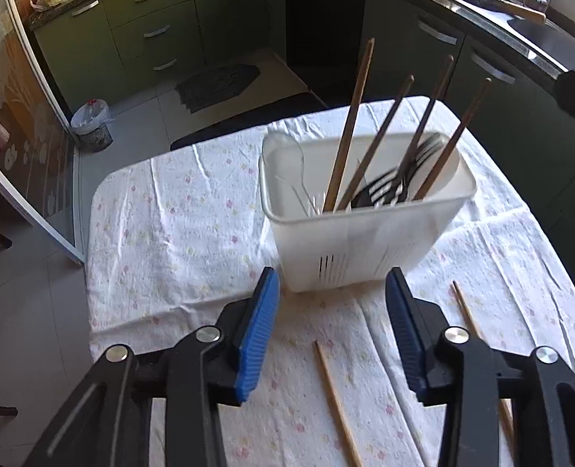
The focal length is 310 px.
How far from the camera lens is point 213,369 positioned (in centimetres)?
7.5

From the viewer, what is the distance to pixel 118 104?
1531 mm

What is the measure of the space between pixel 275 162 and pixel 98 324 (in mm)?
285

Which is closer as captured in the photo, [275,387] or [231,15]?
[275,387]

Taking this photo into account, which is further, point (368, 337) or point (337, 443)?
point (368, 337)

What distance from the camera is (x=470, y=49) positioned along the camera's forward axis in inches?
21.15

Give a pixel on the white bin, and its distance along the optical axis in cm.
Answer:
(363,217), 18.2 cm

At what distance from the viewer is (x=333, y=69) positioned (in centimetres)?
117.8

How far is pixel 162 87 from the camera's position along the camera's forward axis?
5.281ft

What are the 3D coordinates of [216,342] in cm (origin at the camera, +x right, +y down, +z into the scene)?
(-2.0, 3.0, 8.2)

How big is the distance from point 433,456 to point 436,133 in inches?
11.80

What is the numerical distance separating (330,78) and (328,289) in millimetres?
1180

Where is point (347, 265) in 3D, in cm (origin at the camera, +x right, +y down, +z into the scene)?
(4.9, 2.7, 25.7)

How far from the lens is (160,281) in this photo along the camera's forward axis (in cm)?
33.2

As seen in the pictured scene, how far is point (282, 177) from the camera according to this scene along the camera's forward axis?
0.726ft

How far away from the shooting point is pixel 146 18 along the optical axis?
3.924 ft

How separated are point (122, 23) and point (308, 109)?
1.101m

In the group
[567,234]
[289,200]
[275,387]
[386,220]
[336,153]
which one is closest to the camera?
[386,220]
